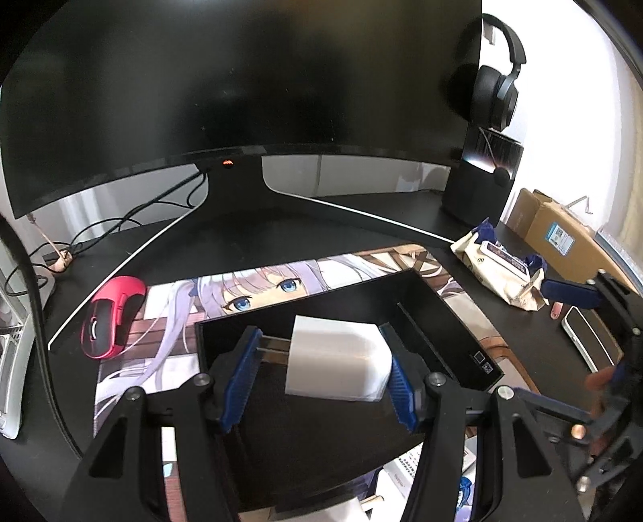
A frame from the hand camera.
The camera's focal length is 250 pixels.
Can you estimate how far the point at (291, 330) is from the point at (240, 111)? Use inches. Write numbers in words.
Eight inches.
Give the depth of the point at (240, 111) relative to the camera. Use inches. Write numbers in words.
Seven inches.
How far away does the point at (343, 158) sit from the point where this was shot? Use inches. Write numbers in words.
Seventeen inches.
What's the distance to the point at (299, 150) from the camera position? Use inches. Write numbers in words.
Nine inches.
